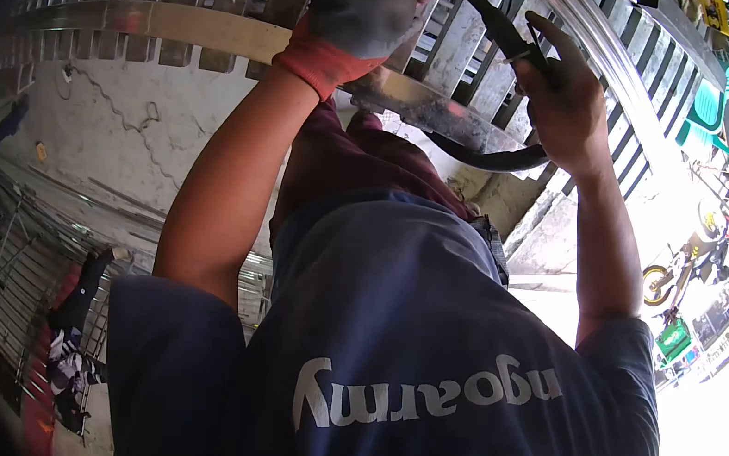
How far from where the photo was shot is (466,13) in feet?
0.880

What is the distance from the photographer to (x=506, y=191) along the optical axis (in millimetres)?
1332

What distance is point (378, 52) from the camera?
25.7cm

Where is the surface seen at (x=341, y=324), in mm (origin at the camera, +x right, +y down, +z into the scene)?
(-18, 75, 212)

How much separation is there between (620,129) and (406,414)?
1.980 feet

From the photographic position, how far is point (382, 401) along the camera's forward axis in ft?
0.570

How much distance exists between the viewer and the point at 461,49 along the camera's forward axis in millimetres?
305

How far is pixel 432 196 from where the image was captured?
1.825 ft

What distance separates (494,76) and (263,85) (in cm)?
30.3

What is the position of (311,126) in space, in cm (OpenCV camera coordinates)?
(-16.4, -30.2, 81.1)

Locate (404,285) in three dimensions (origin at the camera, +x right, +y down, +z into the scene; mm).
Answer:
(38, 55, 268)

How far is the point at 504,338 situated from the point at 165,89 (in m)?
1.521

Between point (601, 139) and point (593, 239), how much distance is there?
115 mm

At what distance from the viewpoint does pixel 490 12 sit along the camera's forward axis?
19.9cm

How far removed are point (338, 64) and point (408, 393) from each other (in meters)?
0.297

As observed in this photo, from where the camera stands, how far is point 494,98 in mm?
350

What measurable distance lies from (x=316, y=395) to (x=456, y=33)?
1.329 ft

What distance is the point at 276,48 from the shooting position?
27.4cm
